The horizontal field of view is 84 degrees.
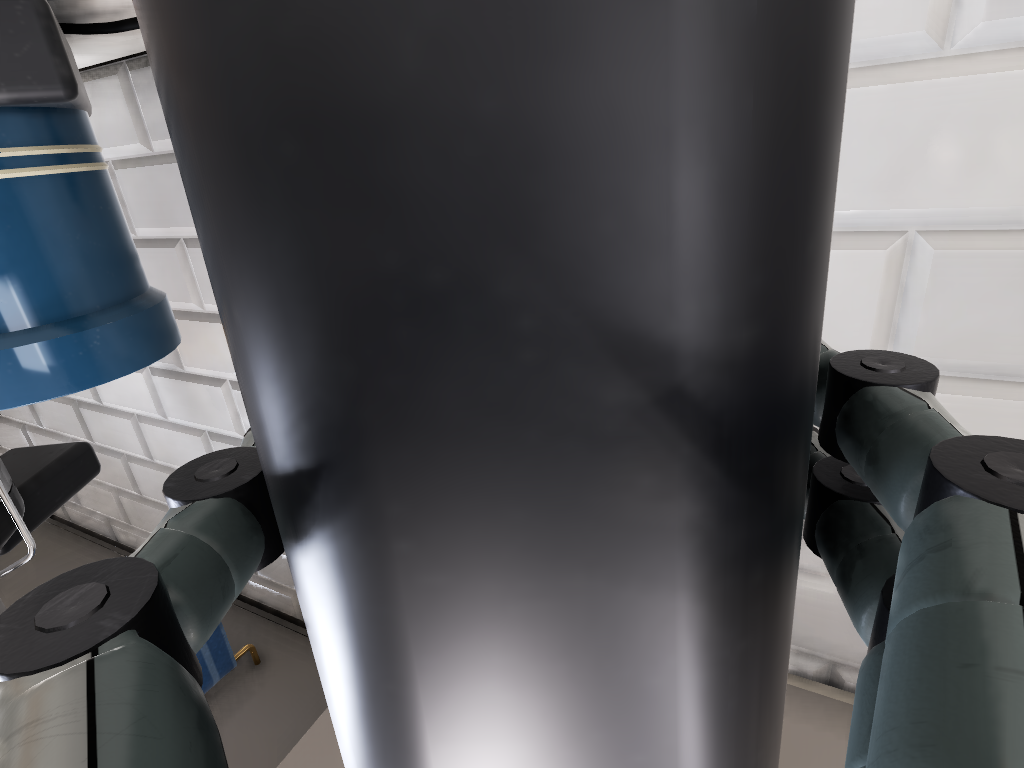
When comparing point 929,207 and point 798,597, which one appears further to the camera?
point 798,597

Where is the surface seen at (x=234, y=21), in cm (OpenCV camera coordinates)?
(-2.9, -3.8, 5.9)

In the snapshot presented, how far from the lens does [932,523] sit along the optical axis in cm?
6.3

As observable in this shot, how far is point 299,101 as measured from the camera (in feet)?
0.199

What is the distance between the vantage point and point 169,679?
66 mm

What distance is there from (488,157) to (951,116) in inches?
11.91

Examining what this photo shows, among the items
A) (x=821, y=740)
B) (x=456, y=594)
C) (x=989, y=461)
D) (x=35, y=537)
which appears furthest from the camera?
(x=35, y=537)

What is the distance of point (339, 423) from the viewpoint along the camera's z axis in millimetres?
77

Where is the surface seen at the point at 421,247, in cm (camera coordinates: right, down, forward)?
(-1.1, -1.6, 6.6)

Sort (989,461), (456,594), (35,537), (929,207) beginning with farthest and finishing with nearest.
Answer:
(35,537)
(929,207)
(456,594)
(989,461)

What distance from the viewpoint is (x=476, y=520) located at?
0.270 ft

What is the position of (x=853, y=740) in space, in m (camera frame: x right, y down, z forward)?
(0.041, 0.043, 0.068)

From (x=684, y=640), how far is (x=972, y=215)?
294 mm

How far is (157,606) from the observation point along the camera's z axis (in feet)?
0.249

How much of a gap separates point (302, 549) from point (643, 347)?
0.209ft

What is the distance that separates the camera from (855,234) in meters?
0.299

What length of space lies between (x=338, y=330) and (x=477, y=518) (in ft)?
0.109

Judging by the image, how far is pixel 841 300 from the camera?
1.023 ft

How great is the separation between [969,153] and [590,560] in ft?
0.986

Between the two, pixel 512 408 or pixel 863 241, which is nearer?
pixel 512 408

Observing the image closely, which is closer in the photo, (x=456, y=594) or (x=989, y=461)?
(x=989, y=461)

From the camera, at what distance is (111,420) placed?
796 mm

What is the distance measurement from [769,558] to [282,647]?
81.1 cm
